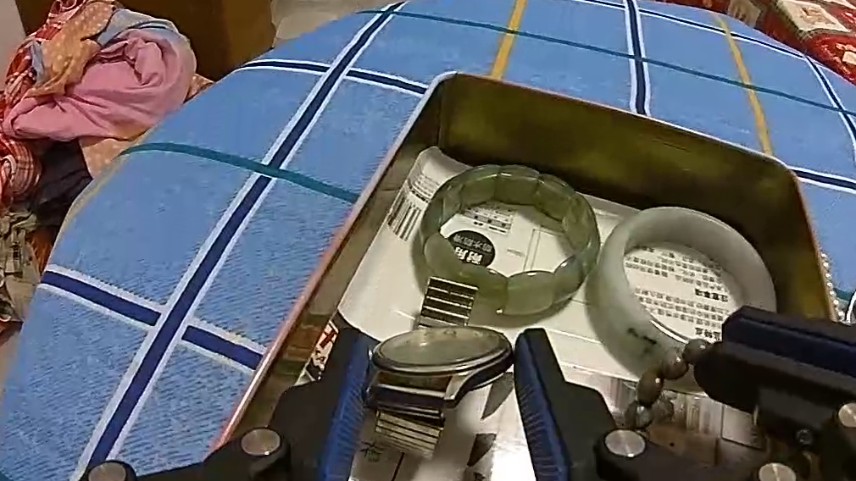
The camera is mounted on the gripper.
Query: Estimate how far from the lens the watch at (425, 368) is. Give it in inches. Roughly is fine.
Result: 5 inches
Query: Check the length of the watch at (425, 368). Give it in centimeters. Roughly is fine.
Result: 3 centimeters
